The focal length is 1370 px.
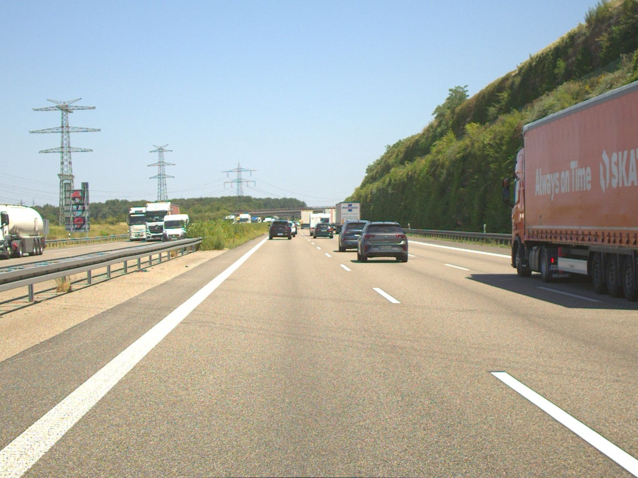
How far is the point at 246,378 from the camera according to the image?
43.4 ft

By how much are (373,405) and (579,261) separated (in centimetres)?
2143

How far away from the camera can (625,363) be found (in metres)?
14.7

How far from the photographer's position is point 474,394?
39.8ft

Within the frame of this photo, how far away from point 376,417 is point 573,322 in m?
10.5

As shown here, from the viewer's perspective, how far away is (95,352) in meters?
15.8

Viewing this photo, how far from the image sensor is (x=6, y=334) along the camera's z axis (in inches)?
731

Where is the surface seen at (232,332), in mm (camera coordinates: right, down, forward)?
(-1189, 1276, 18691)

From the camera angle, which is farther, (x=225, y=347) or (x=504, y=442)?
(x=225, y=347)

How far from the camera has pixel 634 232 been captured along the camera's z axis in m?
25.9

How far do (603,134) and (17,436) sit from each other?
20632 mm

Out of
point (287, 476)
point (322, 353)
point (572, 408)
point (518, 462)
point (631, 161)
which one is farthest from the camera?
point (631, 161)

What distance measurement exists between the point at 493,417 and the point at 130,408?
294 cm

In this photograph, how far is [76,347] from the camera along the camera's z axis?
16.2m

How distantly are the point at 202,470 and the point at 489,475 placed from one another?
70.1 inches

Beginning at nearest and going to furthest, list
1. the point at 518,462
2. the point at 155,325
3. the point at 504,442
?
the point at 518,462, the point at 504,442, the point at 155,325

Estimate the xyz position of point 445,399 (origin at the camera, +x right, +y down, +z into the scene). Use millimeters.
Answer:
(1085, 1370, 11766)

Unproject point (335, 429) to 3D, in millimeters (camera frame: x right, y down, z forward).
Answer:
(120, 1392, 10043)

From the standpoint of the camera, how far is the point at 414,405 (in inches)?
449

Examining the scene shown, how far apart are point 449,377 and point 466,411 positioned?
234 centimetres

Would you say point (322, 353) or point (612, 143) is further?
point (612, 143)

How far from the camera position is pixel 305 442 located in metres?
9.42

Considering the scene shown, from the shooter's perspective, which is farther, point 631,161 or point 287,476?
point 631,161
